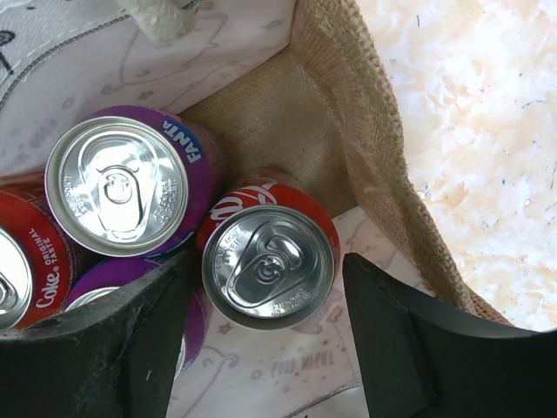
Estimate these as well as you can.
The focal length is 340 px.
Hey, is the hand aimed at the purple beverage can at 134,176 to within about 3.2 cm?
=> no
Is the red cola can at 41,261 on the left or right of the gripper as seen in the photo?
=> left
